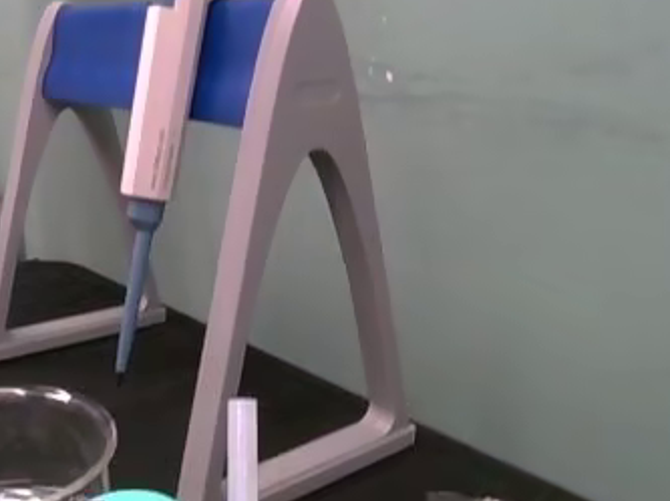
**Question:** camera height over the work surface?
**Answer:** about 25.9 centimetres

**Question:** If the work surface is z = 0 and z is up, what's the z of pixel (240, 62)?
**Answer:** about 23.4 centimetres

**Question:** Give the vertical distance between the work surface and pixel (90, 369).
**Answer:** about 0.0 centimetres

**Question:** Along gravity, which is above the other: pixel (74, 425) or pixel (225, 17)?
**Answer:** pixel (225, 17)

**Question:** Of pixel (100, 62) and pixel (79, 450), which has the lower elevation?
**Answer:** pixel (79, 450)

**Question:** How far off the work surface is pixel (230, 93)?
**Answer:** about 21.9 centimetres

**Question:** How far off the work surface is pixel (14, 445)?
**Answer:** about 10.2 centimetres

